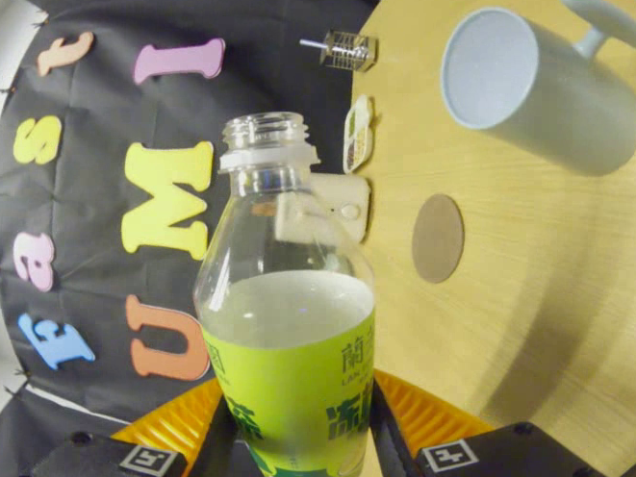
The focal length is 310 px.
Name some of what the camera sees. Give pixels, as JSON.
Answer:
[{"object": "tabletop", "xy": [574, 316]}]

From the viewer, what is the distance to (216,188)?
755 millimetres

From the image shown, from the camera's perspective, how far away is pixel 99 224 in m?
0.744

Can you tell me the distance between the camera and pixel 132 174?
0.734 metres

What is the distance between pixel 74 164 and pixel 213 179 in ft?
1.605

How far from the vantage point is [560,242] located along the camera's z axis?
138 mm

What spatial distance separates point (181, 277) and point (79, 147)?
0.581m

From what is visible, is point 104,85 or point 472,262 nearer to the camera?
point 472,262

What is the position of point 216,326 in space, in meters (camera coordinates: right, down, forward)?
(-0.028, 0.028, 0.080)

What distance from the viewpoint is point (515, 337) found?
0.539ft

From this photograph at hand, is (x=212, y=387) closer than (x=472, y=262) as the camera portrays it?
Yes

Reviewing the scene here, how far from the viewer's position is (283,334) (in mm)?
76

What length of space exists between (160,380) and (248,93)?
3.336 ft

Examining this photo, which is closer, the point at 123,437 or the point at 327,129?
the point at 123,437

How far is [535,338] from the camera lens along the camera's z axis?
0.144 metres

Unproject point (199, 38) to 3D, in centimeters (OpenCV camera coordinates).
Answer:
(-33.3, -67.3, 66.4)

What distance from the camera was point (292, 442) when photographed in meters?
0.081

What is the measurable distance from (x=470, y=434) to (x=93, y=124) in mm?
1064
